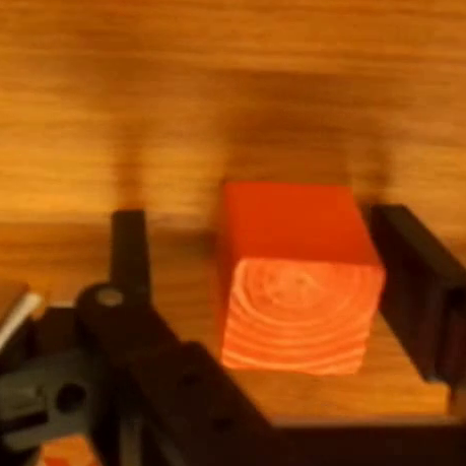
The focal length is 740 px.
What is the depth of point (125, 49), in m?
0.16
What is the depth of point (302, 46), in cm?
15.6
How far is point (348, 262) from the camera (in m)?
0.14
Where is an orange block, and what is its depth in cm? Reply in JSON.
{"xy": [302, 273], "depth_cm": 14.5}
